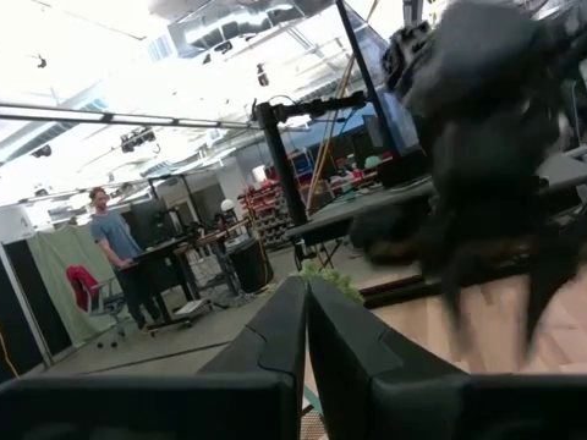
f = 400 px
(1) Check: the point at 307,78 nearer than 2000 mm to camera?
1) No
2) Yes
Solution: 1)
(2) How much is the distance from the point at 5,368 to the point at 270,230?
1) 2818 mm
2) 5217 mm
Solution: 1)
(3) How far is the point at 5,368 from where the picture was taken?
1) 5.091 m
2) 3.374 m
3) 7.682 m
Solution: 2)
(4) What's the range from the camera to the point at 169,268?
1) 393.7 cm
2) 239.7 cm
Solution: 1)
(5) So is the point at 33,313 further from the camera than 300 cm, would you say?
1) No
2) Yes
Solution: 2)
